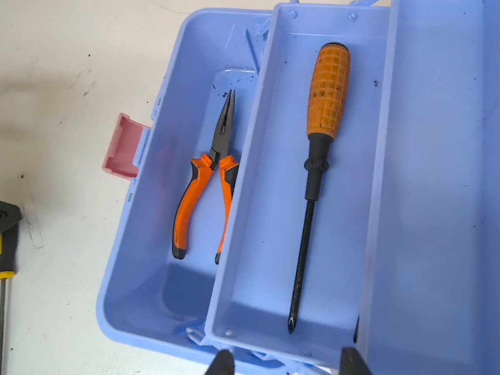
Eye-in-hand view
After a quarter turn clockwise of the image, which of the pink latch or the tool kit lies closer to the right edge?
The pink latch.
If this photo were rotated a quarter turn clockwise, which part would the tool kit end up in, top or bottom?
Bottom.
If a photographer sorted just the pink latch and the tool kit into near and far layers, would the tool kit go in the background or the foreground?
The foreground.
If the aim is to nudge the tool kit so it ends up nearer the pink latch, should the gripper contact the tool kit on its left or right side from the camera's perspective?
Right.
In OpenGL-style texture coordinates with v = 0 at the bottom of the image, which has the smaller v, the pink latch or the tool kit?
The tool kit.
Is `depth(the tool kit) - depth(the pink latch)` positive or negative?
Negative.
